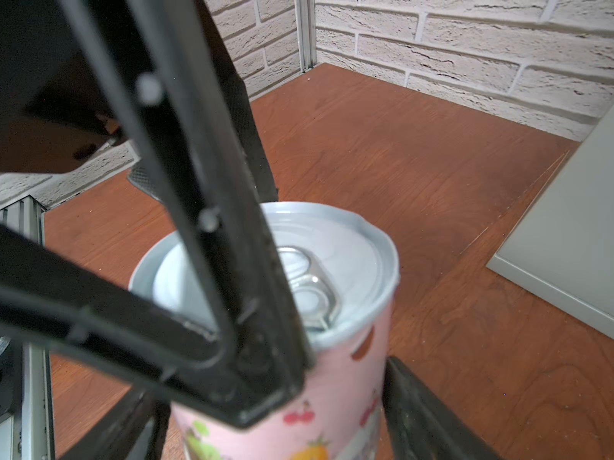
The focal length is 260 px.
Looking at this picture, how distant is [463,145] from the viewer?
425mm

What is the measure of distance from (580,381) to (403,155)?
11.78 inches

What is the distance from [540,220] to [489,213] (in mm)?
110

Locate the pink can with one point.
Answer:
(321, 398)

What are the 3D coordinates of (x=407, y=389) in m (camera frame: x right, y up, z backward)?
(0.030, -0.045, -0.083)

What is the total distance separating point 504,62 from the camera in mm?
440

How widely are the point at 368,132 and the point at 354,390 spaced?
46.4 cm

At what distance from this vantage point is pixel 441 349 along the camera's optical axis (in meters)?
0.256

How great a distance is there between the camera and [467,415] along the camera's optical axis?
22.7cm

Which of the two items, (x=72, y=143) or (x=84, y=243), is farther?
(x=84, y=243)

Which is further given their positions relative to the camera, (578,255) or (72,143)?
(578,255)

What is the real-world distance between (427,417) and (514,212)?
35.0 cm

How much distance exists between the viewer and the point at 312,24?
0.658 metres

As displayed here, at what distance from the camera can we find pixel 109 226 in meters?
0.387

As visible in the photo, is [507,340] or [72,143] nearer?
[72,143]

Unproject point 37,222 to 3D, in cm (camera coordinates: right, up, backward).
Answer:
(-50.6, 1.3, -42.3)

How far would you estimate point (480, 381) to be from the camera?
0.789 ft

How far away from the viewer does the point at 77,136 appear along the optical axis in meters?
0.070
